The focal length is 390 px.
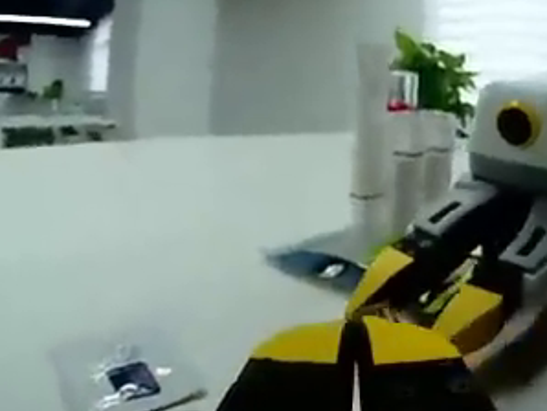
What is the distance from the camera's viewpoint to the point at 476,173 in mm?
221

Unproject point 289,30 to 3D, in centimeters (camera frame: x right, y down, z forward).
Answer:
(10.5, -157.3, 327.6)

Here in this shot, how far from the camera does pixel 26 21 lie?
4.422 metres

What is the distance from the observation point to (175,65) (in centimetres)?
280.1

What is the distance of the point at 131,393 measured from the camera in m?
0.157

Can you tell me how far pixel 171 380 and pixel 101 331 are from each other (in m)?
0.062

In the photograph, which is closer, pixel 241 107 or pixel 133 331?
pixel 133 331

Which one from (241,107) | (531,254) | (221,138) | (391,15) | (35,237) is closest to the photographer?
(531,254)

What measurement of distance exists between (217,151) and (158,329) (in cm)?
79.7

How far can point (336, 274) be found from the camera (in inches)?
11.10

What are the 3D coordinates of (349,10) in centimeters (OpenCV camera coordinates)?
(57.7, -156.3, 280.2)

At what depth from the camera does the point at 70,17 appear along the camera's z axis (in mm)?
4798

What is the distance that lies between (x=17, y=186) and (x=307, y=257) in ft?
1.558

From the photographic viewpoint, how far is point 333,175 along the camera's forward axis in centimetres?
69.8

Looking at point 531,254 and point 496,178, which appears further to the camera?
point 496,178

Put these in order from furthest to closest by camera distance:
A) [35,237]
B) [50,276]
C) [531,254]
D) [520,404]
[35,237] > [50,276] > [531,254] > [520,404]

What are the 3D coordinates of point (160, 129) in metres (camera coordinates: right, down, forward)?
(-0.871, -0.545, 2.841)

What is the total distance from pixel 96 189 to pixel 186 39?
2.621 metres

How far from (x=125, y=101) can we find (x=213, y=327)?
289.3 centimetres

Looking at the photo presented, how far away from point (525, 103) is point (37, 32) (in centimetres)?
619.2

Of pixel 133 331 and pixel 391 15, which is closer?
pixel 133 331

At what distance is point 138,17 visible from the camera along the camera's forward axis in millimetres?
2551

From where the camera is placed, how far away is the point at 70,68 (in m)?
5.003
